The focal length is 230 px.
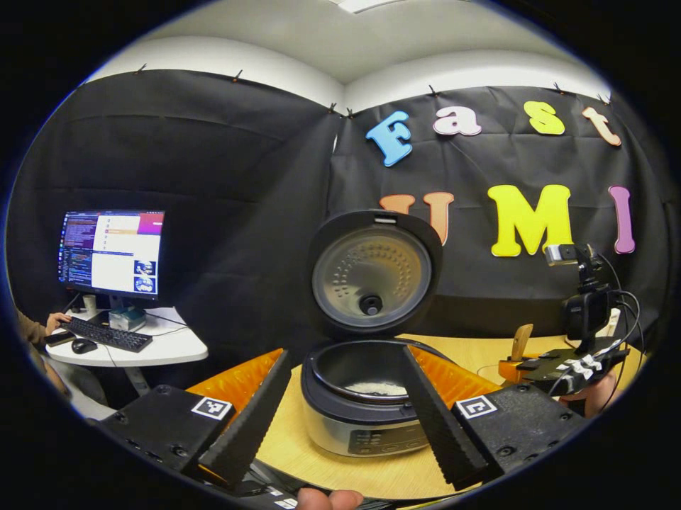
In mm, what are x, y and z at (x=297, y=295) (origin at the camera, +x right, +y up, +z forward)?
(-198, -209, 1008)

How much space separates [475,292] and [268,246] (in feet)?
2.742

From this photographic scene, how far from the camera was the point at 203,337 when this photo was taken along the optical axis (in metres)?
0.747

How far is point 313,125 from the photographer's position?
1.028 metres

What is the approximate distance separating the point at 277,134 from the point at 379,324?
1.007 metres

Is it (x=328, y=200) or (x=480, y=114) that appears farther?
(x=328, y=200)

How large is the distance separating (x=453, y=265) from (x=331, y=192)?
706 mm

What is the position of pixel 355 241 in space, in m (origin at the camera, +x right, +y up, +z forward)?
(0.021, 0.021, 0.309)

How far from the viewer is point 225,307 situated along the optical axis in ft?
2.668

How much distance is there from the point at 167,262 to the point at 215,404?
2.807 ft

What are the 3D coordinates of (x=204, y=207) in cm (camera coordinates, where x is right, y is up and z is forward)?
(-52.2, 20.8, 73.4)

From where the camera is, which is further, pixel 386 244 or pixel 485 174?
pixel 485 174

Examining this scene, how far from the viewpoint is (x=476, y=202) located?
68.2cm

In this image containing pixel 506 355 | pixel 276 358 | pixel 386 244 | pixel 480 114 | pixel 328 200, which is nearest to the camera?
pixel 276 358

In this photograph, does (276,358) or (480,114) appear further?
(480,114)

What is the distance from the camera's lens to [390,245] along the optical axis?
1.041ft

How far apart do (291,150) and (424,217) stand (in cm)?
71.0

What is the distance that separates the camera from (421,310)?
357 millimetres

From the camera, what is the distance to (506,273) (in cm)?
60.3

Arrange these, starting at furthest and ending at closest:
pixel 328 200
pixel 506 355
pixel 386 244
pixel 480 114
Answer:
pixel 328 200
pixel 480 114
pixel 506 355
pixel 386 244

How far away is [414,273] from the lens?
34.0 cm

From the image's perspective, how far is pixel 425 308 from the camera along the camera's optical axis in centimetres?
35.6

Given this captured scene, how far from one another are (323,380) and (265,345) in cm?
82.3
